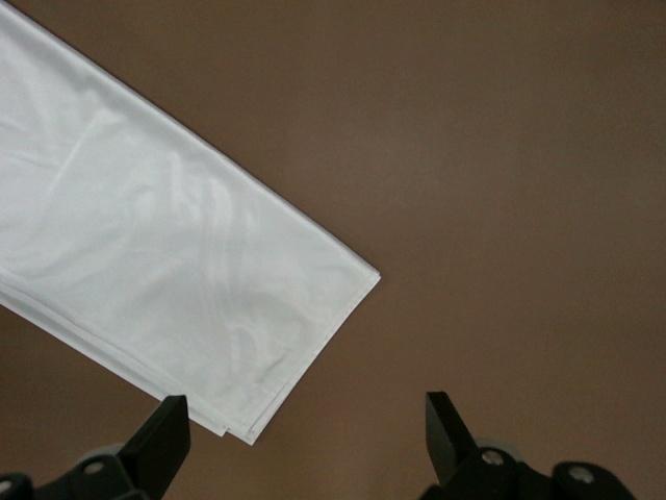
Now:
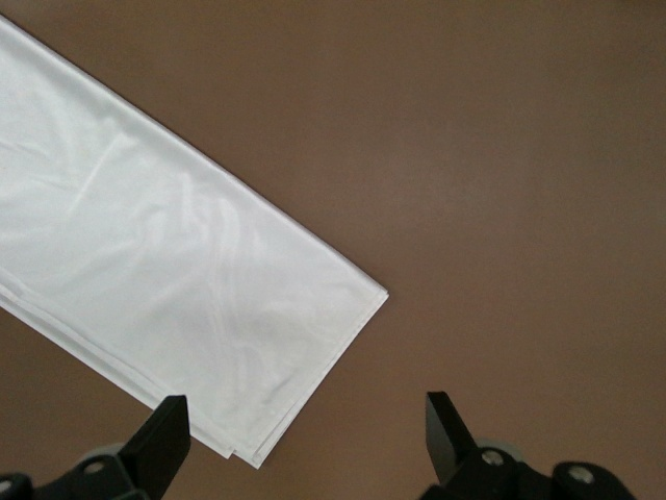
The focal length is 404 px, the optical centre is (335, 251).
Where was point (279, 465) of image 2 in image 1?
[272, 440]
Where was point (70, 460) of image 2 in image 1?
[59, 443]
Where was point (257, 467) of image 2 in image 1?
[251, 443]
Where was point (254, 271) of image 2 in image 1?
[247, 253]
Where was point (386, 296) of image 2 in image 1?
[378, 278]
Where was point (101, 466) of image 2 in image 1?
on the gripper
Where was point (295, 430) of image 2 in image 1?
[287, 408]
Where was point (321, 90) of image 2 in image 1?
[315, 69]
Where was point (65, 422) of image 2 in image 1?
[52, 406]
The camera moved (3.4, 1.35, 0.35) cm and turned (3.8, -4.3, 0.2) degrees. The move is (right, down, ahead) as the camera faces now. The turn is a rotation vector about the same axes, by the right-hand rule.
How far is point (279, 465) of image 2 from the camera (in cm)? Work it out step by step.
In image 1: (272, 440)
Lens distortion: small
Corrected for the turn = (272, 440) rotated by (-3.8, 4.3, -0.2) degrees = (302, 472)
Shift in x = 302 − 279 = 23 px
Pixels from centre = 302 − 335 = -33 px
Depth = (focal length × move right − pixels from centre × move ahead) / shift = (404 × 3.4 − (-33) × 0.35) / 23 = (1373.6 − (-11.55)) / 23 = 1385.15 / 23 = 60.2 cm
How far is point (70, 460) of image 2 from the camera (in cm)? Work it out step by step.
In image 1: (59, 443)
Lens distortion: small
Corrected for the turn = (59, 443) rotated by (-3.8, 4.3, -0.2) degrees = (94, 468)
Shift in x = 94 − 70 = 24 px
Pixels from centre = 94 − 335 = -241 px
Depth = (focal length × move right − pixels from centre × move ahead) / shift = (404 × 3.4 − (-241) × 0.35) / 24 = (1373.6 − (-84.35)) / 24 = 1457.95 / 24 = 60.7 cm
